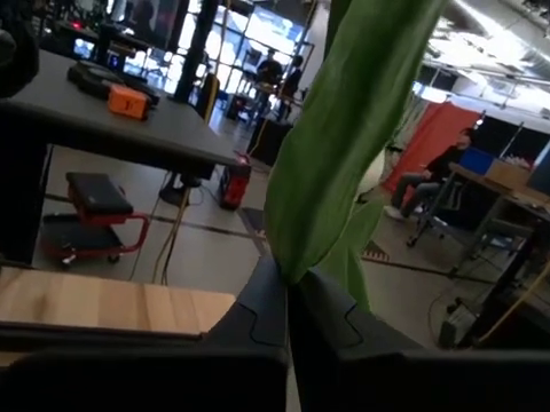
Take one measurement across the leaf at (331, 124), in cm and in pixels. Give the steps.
Real size ≈ 2.0 cm
Edges: (303, 111), (383, 149)
Size in the image = √((383 - 303)² + (149 - 111)²) = 89 px
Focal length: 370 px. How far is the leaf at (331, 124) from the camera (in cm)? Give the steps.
Depth = focal length · real size / size in the image = 370 · 2.0 / 89 = 8.3 cm
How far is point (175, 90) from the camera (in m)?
1.04
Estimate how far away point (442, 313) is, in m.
2.77
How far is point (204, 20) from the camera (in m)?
0.94
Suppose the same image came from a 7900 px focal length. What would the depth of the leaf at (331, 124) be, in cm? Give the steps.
Depth = focal length · real size / size in the image = 7900 · 2.0 / 89 = 177.5 cm
